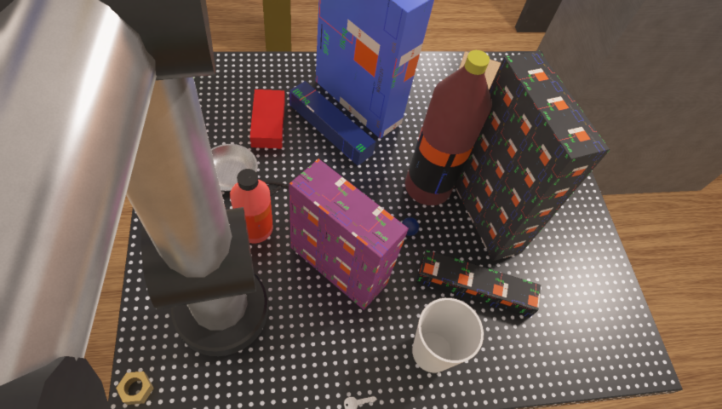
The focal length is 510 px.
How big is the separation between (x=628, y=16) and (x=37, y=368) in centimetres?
148.7

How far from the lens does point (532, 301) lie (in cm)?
81.0

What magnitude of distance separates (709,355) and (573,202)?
50.92 inches

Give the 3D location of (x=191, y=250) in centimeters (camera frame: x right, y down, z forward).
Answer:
(-16.9, 4.5, 51.0)

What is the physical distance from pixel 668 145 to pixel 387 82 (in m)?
1.438

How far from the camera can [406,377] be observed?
76.4 centimetres

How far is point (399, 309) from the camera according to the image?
0.817m

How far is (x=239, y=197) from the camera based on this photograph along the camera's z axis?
2.465 ft

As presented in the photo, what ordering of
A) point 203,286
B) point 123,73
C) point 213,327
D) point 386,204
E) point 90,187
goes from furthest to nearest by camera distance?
point 386,204 > point 213,327 > point 203,286 > point 123,73 > point 90,187

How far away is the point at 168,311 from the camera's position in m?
0.777

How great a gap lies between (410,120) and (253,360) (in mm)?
546

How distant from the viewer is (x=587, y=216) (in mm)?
950

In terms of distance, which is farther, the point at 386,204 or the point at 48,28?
the point at 386,204

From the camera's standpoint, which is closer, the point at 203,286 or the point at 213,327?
the point at 203,286

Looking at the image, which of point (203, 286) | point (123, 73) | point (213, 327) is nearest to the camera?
point (123, 73)

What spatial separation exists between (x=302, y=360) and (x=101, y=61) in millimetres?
596

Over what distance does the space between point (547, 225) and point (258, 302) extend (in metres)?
0.530

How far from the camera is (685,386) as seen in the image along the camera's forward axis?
1733mm

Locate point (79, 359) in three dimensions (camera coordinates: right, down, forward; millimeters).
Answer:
(-127, 70, 230)

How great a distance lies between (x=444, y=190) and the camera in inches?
34.88

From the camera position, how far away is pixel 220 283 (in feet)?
1.905

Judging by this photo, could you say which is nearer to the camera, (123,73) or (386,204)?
(123,73)

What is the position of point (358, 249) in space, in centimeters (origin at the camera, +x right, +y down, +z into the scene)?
(-0.3, 5.9, 67.2)
